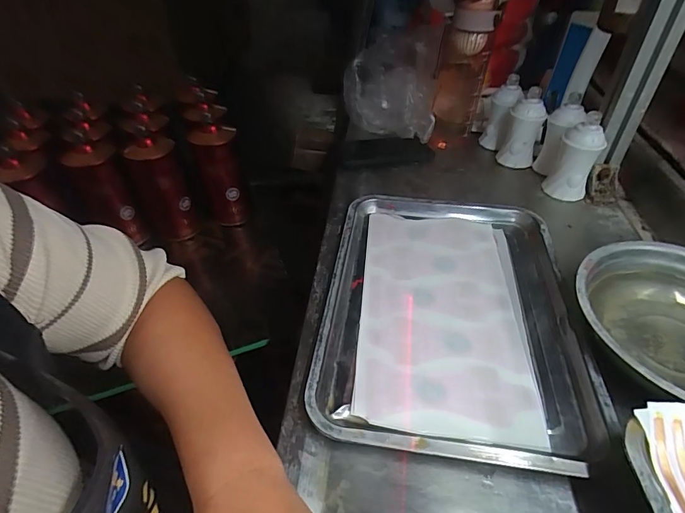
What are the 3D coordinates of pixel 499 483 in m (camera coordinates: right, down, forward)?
(0.121, 0.176, 0.310)

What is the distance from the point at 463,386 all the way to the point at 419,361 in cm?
4.5

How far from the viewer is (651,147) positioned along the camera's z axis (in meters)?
0.611

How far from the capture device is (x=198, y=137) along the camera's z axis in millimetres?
685

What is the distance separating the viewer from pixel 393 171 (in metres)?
0.654

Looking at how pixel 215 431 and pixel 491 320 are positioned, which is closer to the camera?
pixel 215 431

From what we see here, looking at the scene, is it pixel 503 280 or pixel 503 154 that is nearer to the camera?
pixel 503 280

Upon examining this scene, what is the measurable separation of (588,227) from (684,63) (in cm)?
27.6

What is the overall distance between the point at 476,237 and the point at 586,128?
0.215 meters

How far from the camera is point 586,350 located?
0.376m

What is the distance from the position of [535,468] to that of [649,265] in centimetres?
28.0

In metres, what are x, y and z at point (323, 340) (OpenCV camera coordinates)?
(-0.019, 0.081, 0.386)

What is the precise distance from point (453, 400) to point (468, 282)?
0.155 meters

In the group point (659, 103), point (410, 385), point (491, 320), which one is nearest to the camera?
point (410, 385)

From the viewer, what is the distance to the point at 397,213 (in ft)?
1.834

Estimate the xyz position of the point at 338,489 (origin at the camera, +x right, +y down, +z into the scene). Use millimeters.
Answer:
(-3, 178, 306)

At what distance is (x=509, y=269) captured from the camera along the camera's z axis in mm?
487

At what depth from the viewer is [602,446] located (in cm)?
31.5

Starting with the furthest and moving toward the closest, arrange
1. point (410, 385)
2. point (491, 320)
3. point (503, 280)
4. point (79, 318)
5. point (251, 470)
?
1. point (503, 280)
2. point (491, 320)
3. point (410, 385)
4. point (79, 318)
5. point (251, 470)

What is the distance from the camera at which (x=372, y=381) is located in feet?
1.194

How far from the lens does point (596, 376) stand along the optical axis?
35.7 centimetres

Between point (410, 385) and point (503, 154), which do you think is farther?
point (503, 154)

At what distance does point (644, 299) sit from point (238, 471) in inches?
17.43
